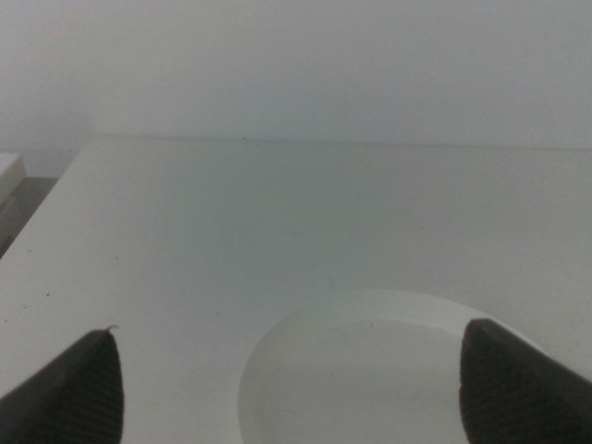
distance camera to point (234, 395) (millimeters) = 301
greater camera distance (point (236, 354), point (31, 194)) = point (31, 194)
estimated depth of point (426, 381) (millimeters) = 329
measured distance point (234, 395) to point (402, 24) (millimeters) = 412
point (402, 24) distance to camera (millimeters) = 560
